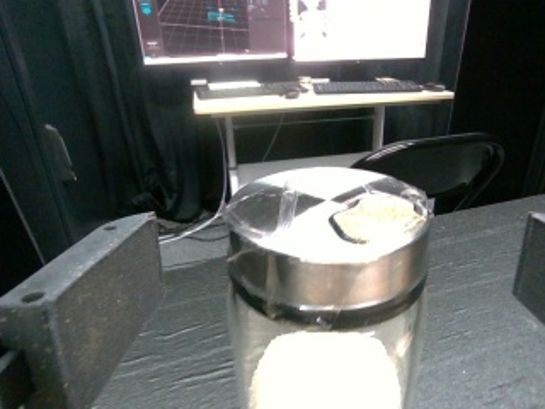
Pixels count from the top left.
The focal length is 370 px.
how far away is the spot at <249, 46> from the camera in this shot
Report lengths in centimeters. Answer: 178.8 centimeters
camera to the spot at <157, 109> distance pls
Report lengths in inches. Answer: 75.7 inches
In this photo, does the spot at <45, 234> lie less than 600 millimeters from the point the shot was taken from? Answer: no
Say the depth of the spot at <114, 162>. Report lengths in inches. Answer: 79.3 inches
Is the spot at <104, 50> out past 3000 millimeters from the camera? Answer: no
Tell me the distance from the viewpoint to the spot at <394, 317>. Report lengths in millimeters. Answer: 91 millimeters
